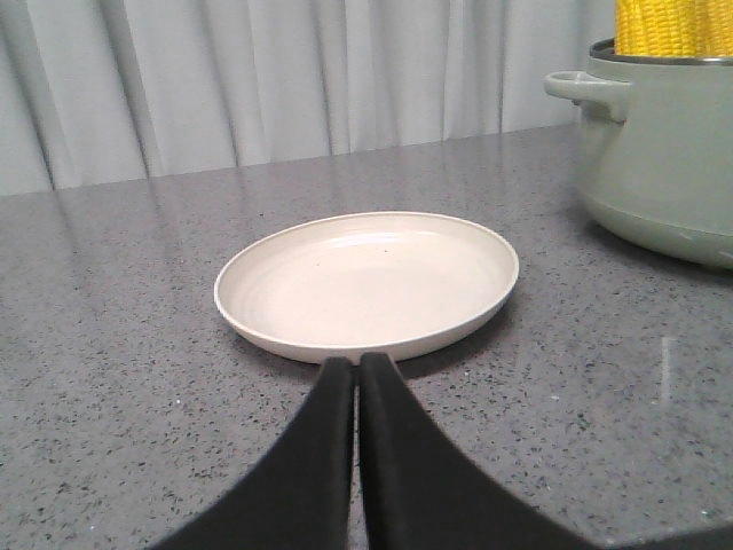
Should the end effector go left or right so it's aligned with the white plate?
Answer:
right
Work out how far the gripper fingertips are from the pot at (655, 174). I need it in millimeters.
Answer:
309
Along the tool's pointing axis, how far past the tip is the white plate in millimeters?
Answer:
242
